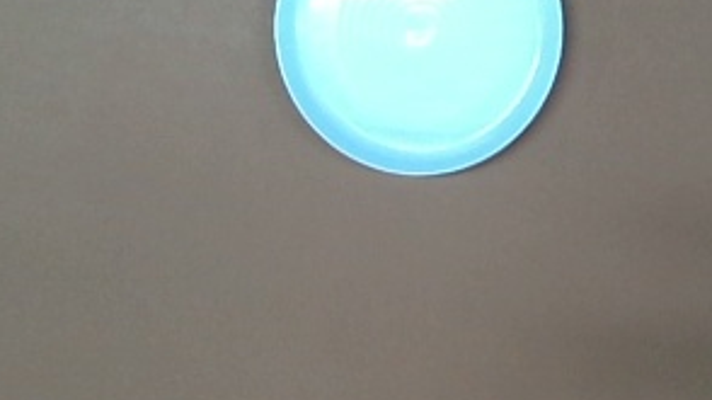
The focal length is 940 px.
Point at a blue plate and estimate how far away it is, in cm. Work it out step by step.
Pixel: (417, 13)
Endpoints: (274, 27), (563, 27)
Span in pixels = 563 − 274 = 289 px
Real span ≈ 18.5 cm
Distance from the camera = focal length × real span ÷ span in pixels = 940 × 18.5 ÷ 289 = 60.2 cm
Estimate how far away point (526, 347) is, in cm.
64.4
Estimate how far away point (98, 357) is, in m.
0.66
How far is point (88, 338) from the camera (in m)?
0.66
